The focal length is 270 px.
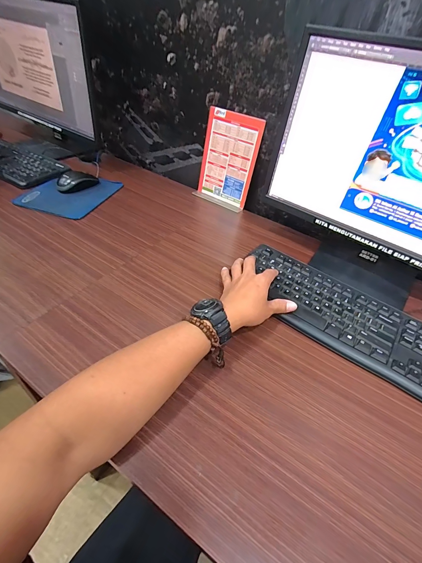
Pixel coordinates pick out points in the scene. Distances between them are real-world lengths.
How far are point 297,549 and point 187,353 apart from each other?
211 mm

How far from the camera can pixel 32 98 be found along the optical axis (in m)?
0.822

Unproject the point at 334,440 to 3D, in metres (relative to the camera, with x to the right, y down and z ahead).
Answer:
(0.149, 0.192, 0.326)

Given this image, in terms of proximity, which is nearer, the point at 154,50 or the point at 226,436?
the point at 226,436

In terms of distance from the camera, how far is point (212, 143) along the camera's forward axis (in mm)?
703

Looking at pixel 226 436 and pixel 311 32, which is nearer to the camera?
pixel 226 436

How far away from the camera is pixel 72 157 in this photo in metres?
0.862

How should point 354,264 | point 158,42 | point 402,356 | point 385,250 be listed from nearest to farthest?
point 402,356 < point 385,250 < point 354,264 < point 158,42

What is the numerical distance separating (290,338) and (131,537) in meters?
0.394

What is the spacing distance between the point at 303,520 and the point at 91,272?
453 millimetres

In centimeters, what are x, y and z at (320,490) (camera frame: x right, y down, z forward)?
(11.6, 22.3, 28.9)

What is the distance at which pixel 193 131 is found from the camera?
73.5cm

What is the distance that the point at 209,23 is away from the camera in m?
0.578

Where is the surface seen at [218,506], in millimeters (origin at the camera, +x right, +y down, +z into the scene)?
(7, 225, 272)

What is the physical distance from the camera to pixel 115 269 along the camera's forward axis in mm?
504

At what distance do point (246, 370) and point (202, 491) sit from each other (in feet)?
0.489

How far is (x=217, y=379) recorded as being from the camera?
1.211 ft

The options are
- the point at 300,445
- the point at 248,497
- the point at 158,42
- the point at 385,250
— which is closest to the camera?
the point at 248,497

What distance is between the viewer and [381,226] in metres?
0.494

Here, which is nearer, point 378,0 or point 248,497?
point 248,497

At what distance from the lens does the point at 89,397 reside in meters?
0.259

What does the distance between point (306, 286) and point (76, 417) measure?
0.406 meters

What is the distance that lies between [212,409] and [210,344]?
0.081m
